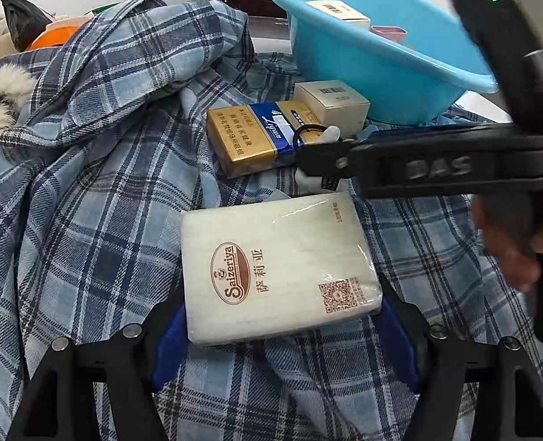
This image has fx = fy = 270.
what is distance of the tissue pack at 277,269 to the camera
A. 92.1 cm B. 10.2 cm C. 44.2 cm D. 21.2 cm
B.
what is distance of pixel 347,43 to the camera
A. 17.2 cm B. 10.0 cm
A.
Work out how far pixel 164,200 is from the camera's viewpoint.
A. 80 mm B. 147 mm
B.
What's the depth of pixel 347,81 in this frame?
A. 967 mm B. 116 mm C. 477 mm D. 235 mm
D.
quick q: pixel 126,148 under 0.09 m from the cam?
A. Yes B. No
B.
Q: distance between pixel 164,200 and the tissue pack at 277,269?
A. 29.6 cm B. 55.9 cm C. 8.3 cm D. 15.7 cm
C.
